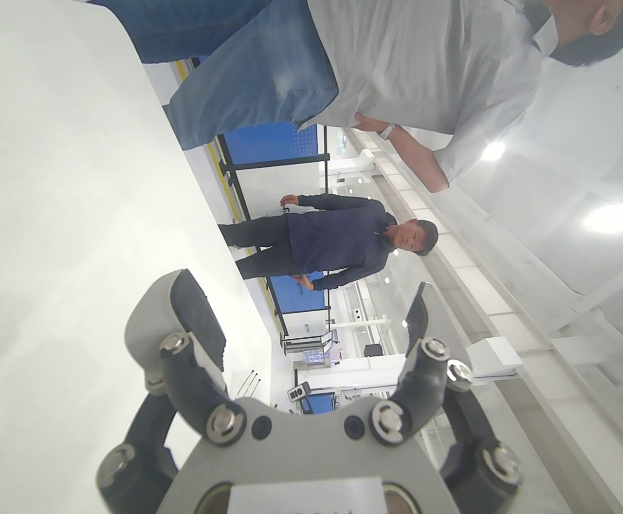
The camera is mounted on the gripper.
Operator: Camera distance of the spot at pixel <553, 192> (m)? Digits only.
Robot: 2.30
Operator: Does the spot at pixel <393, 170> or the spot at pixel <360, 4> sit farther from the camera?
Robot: spot at pixel <393, 170>
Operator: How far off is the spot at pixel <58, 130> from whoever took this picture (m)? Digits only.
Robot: 0.18
